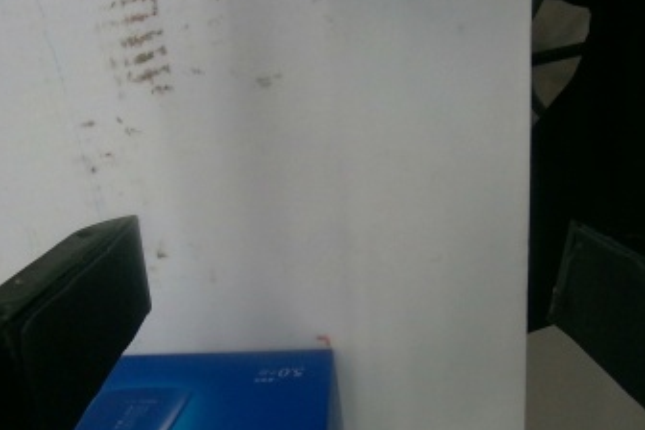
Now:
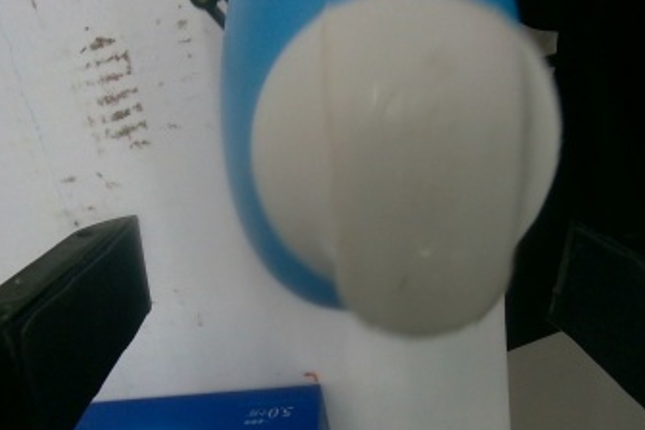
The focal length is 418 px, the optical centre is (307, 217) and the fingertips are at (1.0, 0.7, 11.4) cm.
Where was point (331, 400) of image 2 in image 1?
[342, 364]
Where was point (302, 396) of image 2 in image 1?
[313, 359]
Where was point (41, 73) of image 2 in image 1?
[65, 12]
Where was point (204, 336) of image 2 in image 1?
[217, 292]
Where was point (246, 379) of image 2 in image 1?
[257, 338]
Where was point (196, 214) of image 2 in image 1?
[215, 164]
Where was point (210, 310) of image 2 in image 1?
[224, 266]
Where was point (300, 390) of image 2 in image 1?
[311, 354]
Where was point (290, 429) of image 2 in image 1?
[301, 389]
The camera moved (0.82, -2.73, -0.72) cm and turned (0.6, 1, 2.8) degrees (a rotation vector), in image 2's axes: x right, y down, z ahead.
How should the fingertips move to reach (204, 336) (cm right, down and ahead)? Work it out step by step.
Same point in image 1: (217, 292)
Lens distortion: small
Corrected for the turn = (217, 292) rotated by (-0.6, -1, -2.8) degrees = (213, 301)
Disparity in y = 301 − 336 = -35 px
Pixels from centre = 301 − 217 = 84 px
Depth = (focal length × move down − pixels from centre × move ahead) / disparity = (418 × (-2.73) − 84 × (-0.72)) / (-35) = (-1141.14 − (-60.48)) / (-35) = -1080.66 / (-35) = 30.9 cm
Right of the camera = (x − centre x) × depth / focal length = (204 − 307) × 30.9 / 418 = -7.6 cm
Down from the camera = (y − centre y) × depth / focal length = (336 − 217) × 30.9 / 418 = 8.8 cm
From the fingertips = (right, down, depth) − fingertips = (-7.6, 8.8, 30.9) − (1.0, 0.7, 11.4) = (-8.6, 8.1, 19.5) cm
Between the fingers? no
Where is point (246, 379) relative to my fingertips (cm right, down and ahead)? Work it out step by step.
Same point in image 1: (257, 338)
Lens distortion: small
Corrected for the turn = (257, 338) rotated by (-0.6, -1, -2.8) degrees = (256, 346)
Disparity in y = 346 − 379 = -33 px
Pixels from centre = 346 − 217 = 129 px
Depth = (focal length × move down − pixels from centre × move ahead) / disparity = (418 × (-2.73) − 129 × (-0.72)) / (-33) = (-1141.14 − (-92.88)) / (-33) = -1048.26 / (-33) = 31.8 cm
Right of the camera = (x − centre x) × depth / focal length = (246 − 307) × 31.8 / 418 = -4.6 cm
Down from the camera = (y − centre y) × depth / focal length = (379 − 217) × 31.8 / 418 = 12.3 cm
From the fingertips = (right, down, depth) − fingertips = (-4.6, 12.3, 31.8) − (1.0, 0.7, 11.4) = (-5.6, 11.6, 20.4) cm
Between the fingers? no
